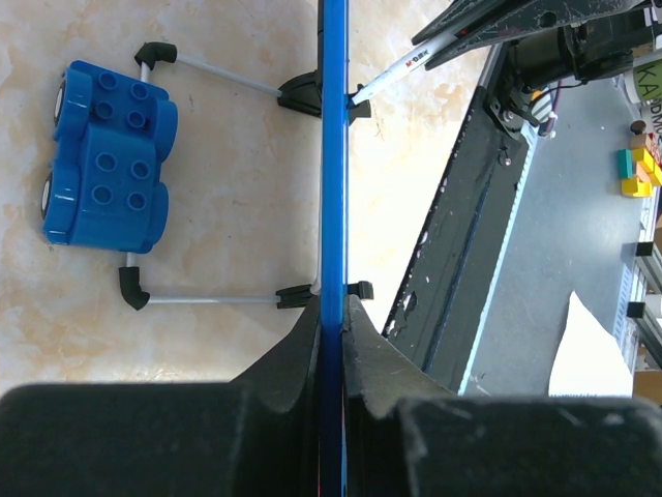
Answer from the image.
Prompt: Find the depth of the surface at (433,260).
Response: ~43.4 cm.

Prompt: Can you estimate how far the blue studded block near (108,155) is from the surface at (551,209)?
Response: ~55.8 cm.

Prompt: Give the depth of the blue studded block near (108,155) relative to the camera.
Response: ~21.7 cm.

